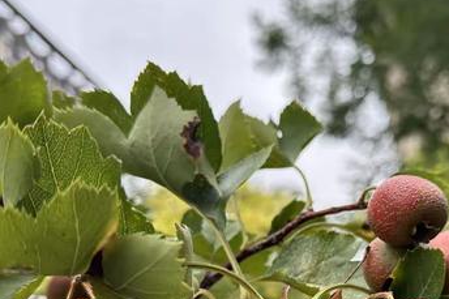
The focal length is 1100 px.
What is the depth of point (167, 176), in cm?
27.3
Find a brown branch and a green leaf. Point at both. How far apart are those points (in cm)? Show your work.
Brown branch: pixel (283, 235), depth ≈ 29.6 cm
Green leaf: pixel (145, 140), depth ≈ 26.6 cm
Offset in the image plane ≈ 4.0 cm
Depth offset = 29.6 - 26.6 = 3.0 cm
Total distance = sqrt(offset in the image plane^2 + depth offset^2) = sqrt(4.0^2 + 3.0^2) = 5.0 cm
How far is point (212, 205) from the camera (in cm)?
27.7
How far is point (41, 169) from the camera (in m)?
0.225
